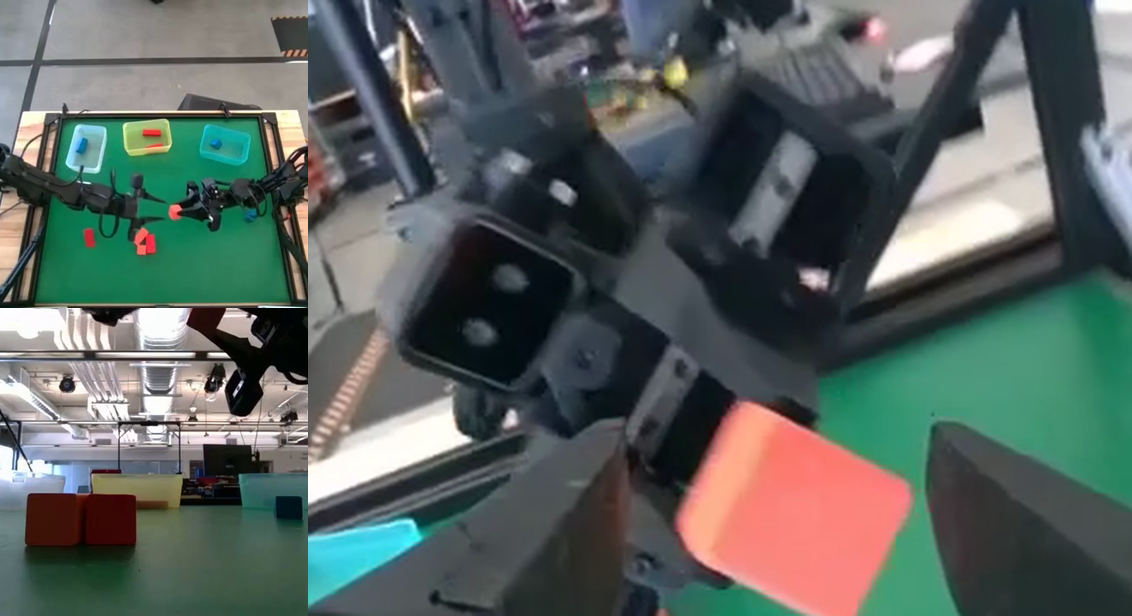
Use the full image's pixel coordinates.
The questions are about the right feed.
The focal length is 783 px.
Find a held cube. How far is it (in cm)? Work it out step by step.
Position in the image: (792, 514)
Opposite edges: (699, 469), (885, 562)
Size in the image = √((885 - 699)² + (562 - 469)²) = 208 px
Physical size ≈ 3.7 cm
Depth = focal length × physical size / size in the image = 783 × 3.7 / 208 = 13.9 cm
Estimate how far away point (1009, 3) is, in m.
0.48
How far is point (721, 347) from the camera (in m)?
0.17
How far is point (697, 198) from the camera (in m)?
0.23
